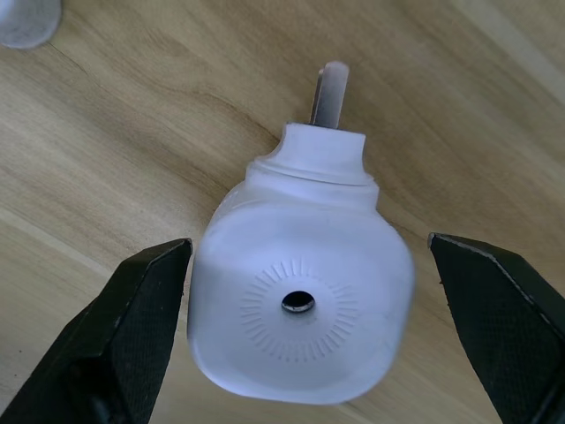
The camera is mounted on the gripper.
Operator: the depth at the point at (187, 75) (metres)? Digits only.
Robot: 0.106
Operator: Camera-to-point at (443, 232) range (metres)? Digits only.
Robot: 0.123
Operator: Which lies at the greater depth: the point at (543, 136) or the point at (262, 176)?
Robot: point at (543, 136)
Operator: which is deeper the point at (207, 344) or the point at (479, 64)
Robot: point at (479, 64)
Operator: depth from camera for the point at (431, 166)
Use metres. Digits only.
Robot: 0.116
Operator: How far is it from the point at (431, 166) over to the point at (479, 64) (metres)? Digits only.
Robot: 0.034
